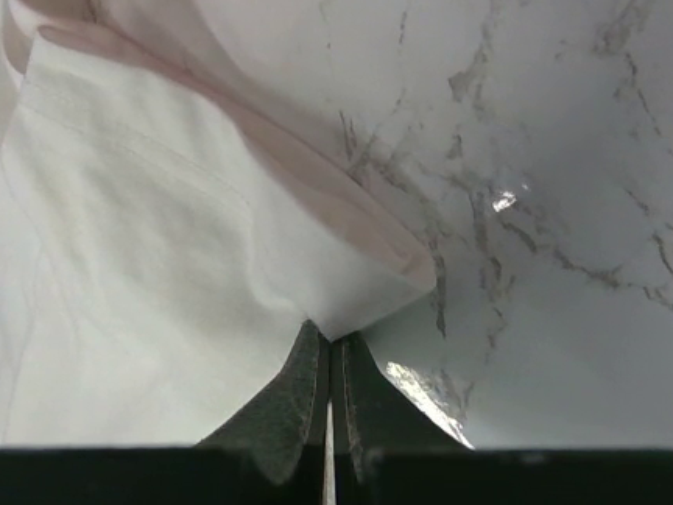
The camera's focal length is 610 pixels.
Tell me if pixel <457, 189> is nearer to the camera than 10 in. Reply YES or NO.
YES

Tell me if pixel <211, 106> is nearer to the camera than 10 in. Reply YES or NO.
YES

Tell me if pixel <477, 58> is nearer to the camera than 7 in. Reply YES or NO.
YES

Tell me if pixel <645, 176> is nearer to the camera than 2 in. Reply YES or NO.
NO

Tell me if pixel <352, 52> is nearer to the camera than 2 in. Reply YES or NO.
NO

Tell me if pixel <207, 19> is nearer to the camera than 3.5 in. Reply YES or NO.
NO

